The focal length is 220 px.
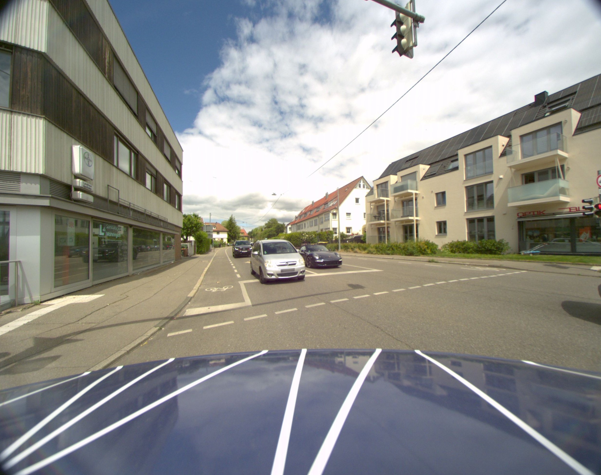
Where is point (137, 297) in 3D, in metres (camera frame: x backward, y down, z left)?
(-6.74, 1.81, 4.87)

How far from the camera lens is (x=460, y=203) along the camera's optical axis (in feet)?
62.1

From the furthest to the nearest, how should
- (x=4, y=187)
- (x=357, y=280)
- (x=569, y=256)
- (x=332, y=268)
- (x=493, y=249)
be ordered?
1. (x=493, y=249)
2. (x=332, y=268)
3. (x=357, y=280)
4. (x=4, y=187)
5. (x=569, y=256)

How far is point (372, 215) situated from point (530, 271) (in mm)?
19189

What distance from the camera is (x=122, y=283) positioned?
9105 mm

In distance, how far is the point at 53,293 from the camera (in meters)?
5.88

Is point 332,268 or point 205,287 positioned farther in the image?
point 332,268

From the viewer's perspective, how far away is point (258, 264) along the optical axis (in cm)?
844

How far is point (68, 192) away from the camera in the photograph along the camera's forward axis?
6502 millimetres

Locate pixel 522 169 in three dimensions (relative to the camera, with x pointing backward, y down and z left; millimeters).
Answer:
(-15250, -4770, -15707)

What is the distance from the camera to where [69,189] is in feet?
20.7

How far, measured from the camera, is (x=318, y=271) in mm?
11430

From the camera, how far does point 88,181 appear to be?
22.5 ft

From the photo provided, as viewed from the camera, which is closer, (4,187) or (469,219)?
(4,187)

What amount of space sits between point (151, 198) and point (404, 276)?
46.1 feet

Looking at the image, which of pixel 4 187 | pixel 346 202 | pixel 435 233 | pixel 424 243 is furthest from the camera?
pixel 346 202

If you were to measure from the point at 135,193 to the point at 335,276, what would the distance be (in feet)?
33.6

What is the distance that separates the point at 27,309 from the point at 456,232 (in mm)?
24700

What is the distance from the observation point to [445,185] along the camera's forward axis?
20.1 meters

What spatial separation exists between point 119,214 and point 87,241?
1995mm

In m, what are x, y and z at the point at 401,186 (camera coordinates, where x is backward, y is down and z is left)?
(-22.88, -5.33, -10.61)

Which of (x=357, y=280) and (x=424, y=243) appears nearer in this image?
(x=357, y=280)

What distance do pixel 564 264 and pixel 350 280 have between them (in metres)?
5.56
